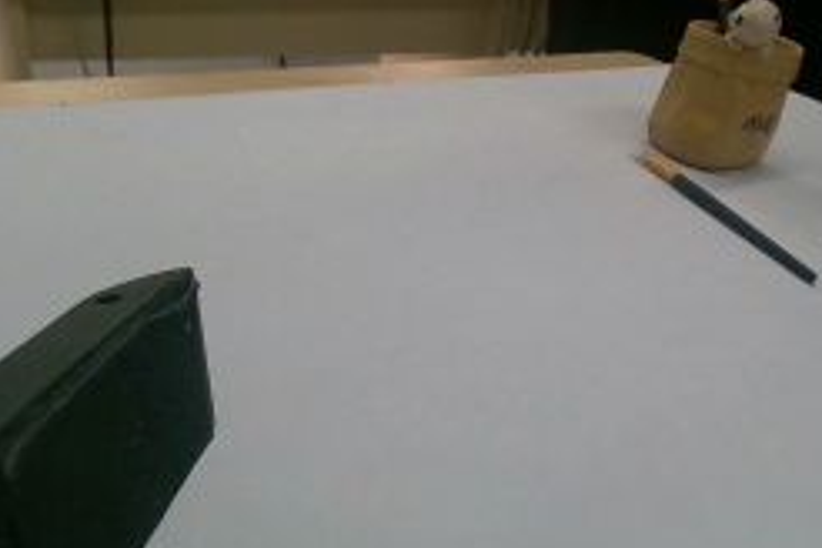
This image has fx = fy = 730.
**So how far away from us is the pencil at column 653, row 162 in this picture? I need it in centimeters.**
43.2 cm

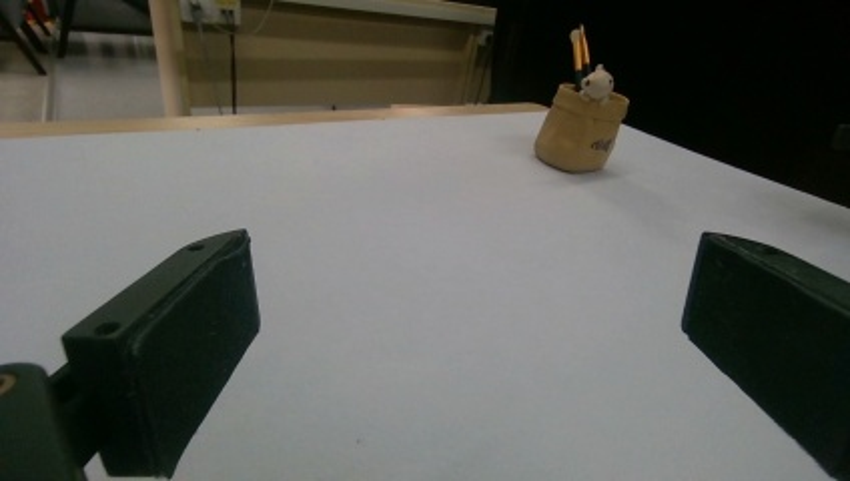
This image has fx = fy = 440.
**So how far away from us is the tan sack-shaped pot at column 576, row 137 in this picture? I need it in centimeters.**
43.6 cm

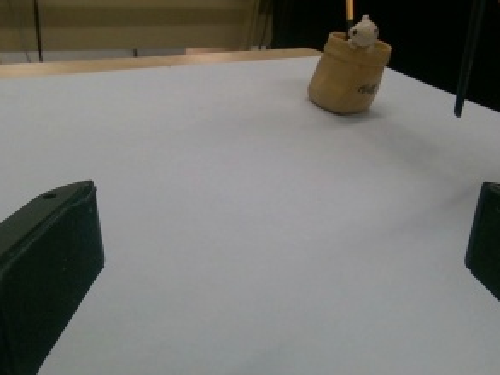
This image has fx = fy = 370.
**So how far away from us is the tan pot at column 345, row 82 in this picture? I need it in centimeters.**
40.8 cm

